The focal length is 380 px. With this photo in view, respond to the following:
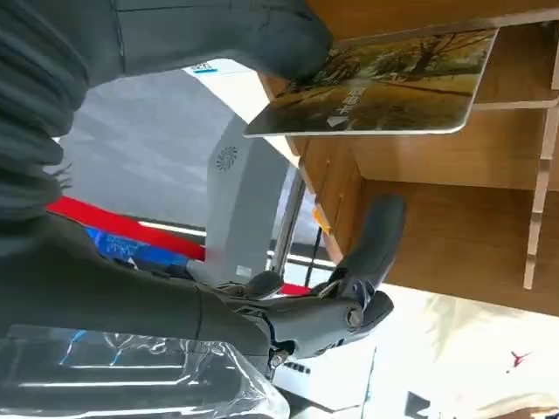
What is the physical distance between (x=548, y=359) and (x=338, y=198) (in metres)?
0.707

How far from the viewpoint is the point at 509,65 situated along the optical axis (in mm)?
115

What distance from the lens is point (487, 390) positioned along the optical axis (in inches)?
25.56

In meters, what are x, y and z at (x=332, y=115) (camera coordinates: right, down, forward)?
(0.013, -0.023, 0.090)

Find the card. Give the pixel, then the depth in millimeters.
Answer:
(379, 83), 94 millimeters

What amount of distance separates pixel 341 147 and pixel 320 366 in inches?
207.59

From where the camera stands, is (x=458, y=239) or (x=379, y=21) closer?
(x=379, y=21)

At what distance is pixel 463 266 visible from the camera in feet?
0.624

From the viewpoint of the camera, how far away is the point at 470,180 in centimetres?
20.0

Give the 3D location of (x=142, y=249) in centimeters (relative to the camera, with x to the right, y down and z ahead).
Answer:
(-37.4, 11.0, 107.9)

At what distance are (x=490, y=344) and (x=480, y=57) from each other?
0.695 metres

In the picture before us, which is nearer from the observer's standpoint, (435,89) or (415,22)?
(435,89)

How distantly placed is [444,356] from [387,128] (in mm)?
697

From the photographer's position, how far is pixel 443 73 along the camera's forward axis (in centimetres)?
8.7

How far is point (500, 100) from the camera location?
10.9cm

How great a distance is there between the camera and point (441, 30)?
103mm

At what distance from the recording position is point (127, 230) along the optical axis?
995 millimetres

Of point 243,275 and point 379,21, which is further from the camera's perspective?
point 243,275
